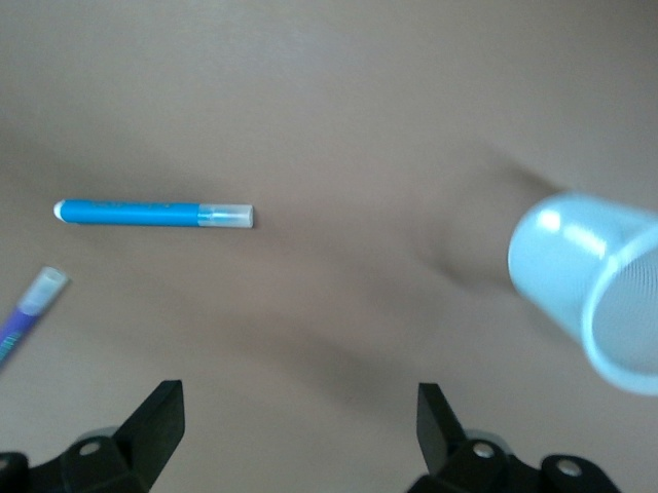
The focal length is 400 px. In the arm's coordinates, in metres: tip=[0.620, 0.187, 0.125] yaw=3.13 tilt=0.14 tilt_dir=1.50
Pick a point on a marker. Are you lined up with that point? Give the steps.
Marker: at (76, 211)
Spot straight below the gripper: (316, 286)
Gap right in the picture ≈ -0.156 m
Gap up in the picture ≈ 0.058 m
Picture right, in the arm's axes = (cos(yaw), sin(yaw)) = (cos(3.13), sin(3.13)) = (-1.000, 0.012)
Picture up, in the arm's axes = (-sin(yaw), cos(yaw)) = (-0.012, -1.000)
Move = gap right × picture right + gap up × picture up = -0.156 × (-1.000, 0.012) + 0.058 × (-0.012, -1.000) = (0.155, -0.060) m
New position = tip + move = (0.620, 0.187) + (0.155, -0.060) = (0.775, 0.127) m
Length of the move = √(0.155² + (-0.060)²) = 0.166 m
Lined up (within 0.02 m)? 0.166 ≥ 0.02, so no
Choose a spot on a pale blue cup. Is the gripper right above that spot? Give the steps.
Pale blue cup: at (583, 251)
Spot straight below the gripper: (316, 286)
Gap right in the picture ≈ 0.144 m
Gap up in the picture ≈ 0.044 m
Picture right, in the arm's axes = (cos(yaw), sin(yaw)) = (cos(3.13), sin(3.13)) = (-1.000, 0.012)
Picture up, in the arm's axes = (-sin(yaw), cos(yaw)) = (-0.012, -1.000)
Move = gap right × picture right + gap up × picture up = 0.144 × (-1.000, 0.012) + 0.044 × (-0.012, -1.000) = (-0.145, -0.042) m
New position = tip + move = (0.620, 0.187) + (-0.145, -0.042) = (0.475, 0.145) m
Length of the move = √((-0.145)² + (-0.042)²) = 0.151 m
Lined up (within 0.02 m)? 0.151 ≥ 0.02, so no
